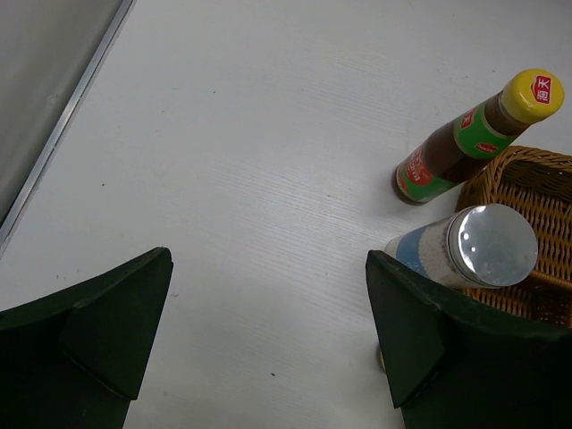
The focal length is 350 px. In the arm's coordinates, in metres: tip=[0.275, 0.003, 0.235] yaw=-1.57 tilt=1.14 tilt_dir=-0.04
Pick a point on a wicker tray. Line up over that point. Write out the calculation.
Wicker tray: at (527, 179)
Where the gripper would land: (257, 286)
Gap right in the picture ≈ 0.291 m
Gap up in the picture ≈ 0.115 m
Picture right, in the arm's axes = (cos(yaw), sin(yaw)) = (cos(-1.57), sin(-1.57)) = (0.001, -1.000)
Picture up, in the arm's axes = (-sin(yaw), cos(yaw)) = (1.000, 0.001)
Move = gap right × picture right + gap up × picture up = 0.291 × (0.001, -1.000) + 0.115 × (1.000, 0.001) = (0.115, -0.291) m
Target = tip + move = (0.275, 0.003) + (0.115, -0.291) = (0.390, -0.288) m
Distance to move = √(0.115² + (-0.291)²) = 0.313 m
Lined up already (within 0.02 m)? 0.313 ≥ 0.02, so no
